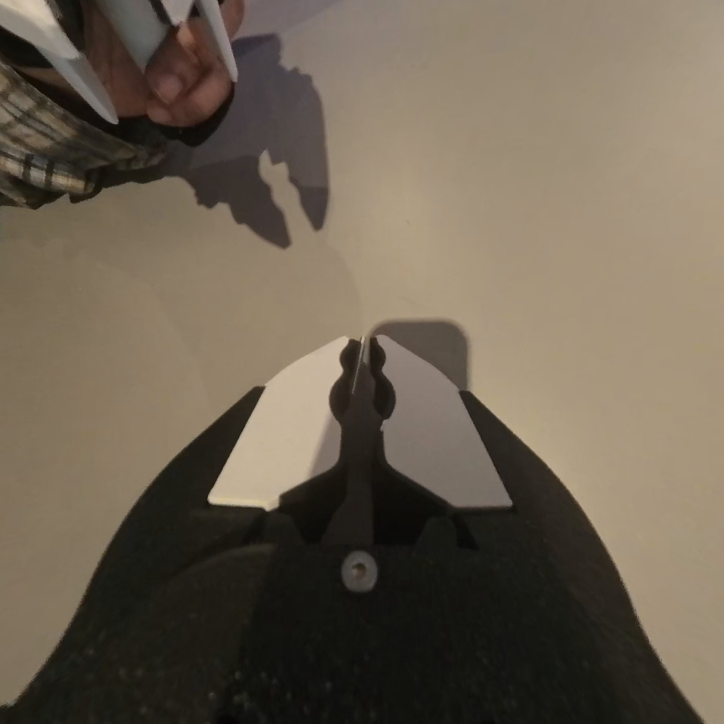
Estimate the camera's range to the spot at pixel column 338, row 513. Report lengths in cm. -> 14.0 cm
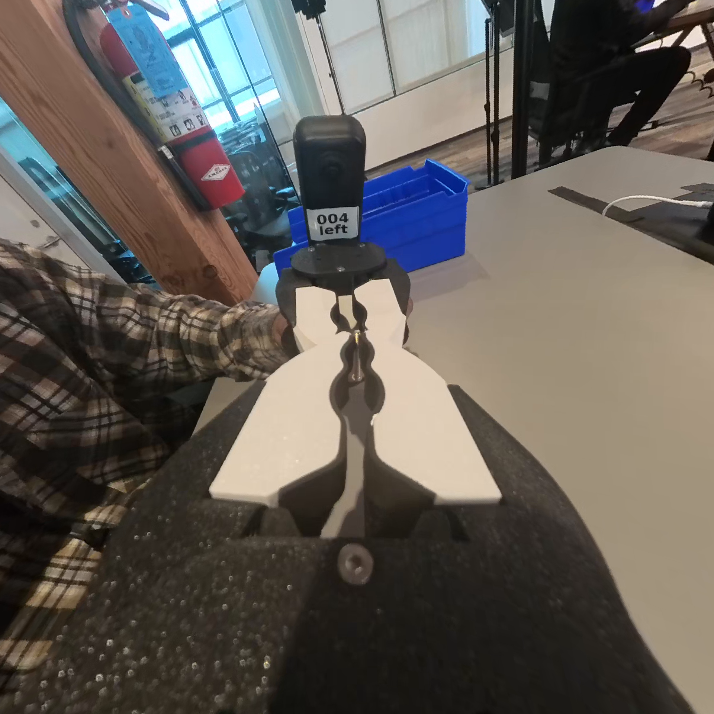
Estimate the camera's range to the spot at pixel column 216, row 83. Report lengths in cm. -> 364.4 cm
